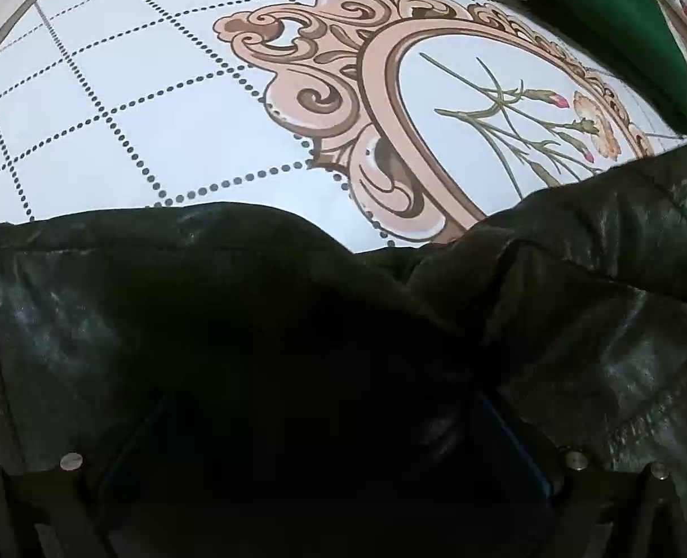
camera range to the spot at (239, 129) (centimeters)	12.7
direct distance the spot at (239, 129)–the spot at (515, 429) (centimeters)	14.3
Distance (the spot at (198, 169), the spot at (536, 150)) (centimeters)	16.1
how much farther the spot at (198, 169) is than the spot at (515, 429) (centimeters)	4.1
the spot at (64, 71) camera range (centimeters)	11.4
the spot at (374, 251) distance from viewpoint (centimeters)	13.0
more distant of the spot at (280, 178) / the spot at (536, 150)	spot at (536, 150)
